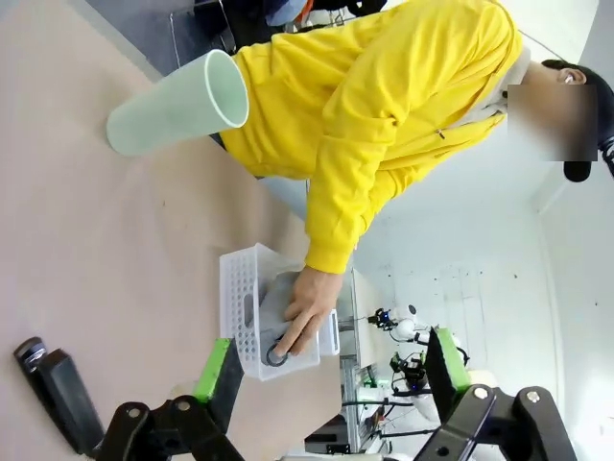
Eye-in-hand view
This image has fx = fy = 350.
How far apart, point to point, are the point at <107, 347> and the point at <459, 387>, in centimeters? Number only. 35.1
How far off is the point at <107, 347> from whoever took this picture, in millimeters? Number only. 318
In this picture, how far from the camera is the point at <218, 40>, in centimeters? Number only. 222.1
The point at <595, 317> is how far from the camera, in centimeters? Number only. 202.6
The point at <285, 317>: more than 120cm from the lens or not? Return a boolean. false
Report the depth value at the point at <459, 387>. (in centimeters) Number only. 9.6
